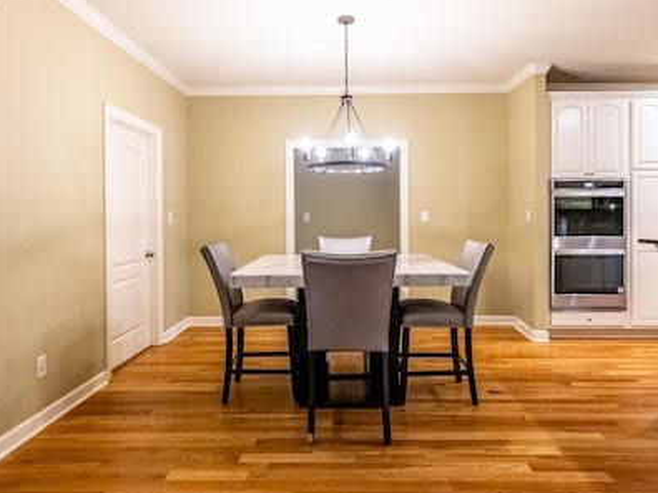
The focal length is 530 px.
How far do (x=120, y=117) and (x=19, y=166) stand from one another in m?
1.24

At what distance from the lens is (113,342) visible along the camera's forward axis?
380 centimetres

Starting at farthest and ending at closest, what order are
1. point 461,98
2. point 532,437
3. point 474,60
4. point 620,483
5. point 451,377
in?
point 461,98 → point 474,60 → point 451,377 → point 532,437 → point 620,483

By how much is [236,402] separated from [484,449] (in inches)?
56.7

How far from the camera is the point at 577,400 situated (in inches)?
124

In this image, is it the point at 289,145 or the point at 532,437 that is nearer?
the point at 532,437

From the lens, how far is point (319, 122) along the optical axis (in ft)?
17.1

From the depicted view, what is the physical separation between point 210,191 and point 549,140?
3.26 metres

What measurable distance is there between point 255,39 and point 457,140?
2.36 m

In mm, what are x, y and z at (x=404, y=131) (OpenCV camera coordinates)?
(760, -1155, 5193)

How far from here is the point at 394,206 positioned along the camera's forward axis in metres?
6.96

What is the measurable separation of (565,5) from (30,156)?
10.5ft

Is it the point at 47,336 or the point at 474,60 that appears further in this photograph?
the point at 474,60

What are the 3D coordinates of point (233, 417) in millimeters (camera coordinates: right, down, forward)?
(-523, 935, 2947)

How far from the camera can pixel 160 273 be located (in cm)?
455

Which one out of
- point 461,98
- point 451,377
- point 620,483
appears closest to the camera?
point 620,483

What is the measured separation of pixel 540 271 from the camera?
461 centimetres

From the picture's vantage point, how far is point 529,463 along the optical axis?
237 cm

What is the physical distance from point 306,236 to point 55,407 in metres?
3.62

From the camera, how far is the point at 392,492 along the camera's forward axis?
7.05 ft

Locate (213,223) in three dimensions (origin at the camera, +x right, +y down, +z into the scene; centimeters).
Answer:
(-117, -25, 534)

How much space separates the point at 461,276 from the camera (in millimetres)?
2656

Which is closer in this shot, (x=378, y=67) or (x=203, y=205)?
(x=378, y=67)
